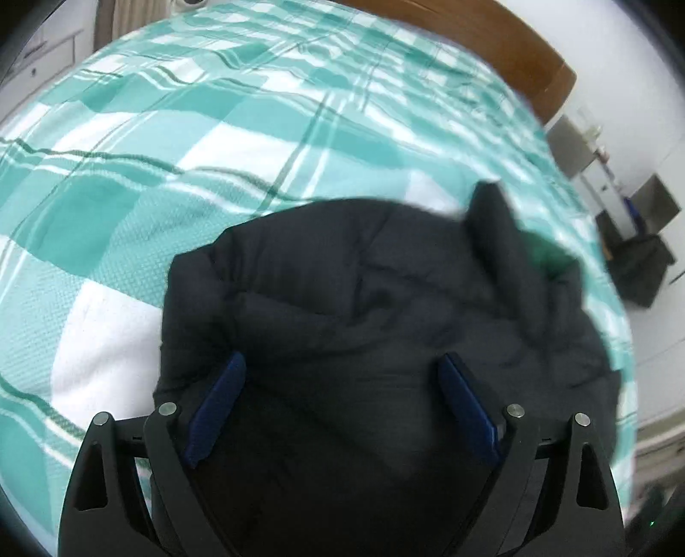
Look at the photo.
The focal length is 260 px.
| range to the point at x=129, y=190 | 4.4 inches |
| est. distance the point at x=398, y=244 to the point at x=359, y=199 | 1.3 inches |
| the point at x=398, y=244 distance to camera | 5.4 inches |
| more distant: the point at x=368, y=84 or the point at x=249, y=366 | the point at x=368, y=84 |
